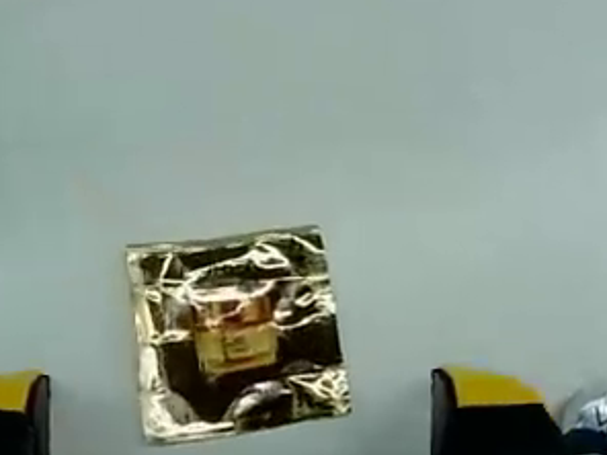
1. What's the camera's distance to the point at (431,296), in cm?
Around 14.8 centimetres.
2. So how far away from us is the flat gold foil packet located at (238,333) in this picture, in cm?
Maybe 13.3 centimetres.
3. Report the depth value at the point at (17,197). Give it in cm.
Around 13.4 centimetres.
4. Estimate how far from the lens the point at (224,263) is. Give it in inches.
Around 5.5 inches.
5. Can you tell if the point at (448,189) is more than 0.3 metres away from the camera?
nope
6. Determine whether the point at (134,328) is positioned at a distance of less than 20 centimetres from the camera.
yep
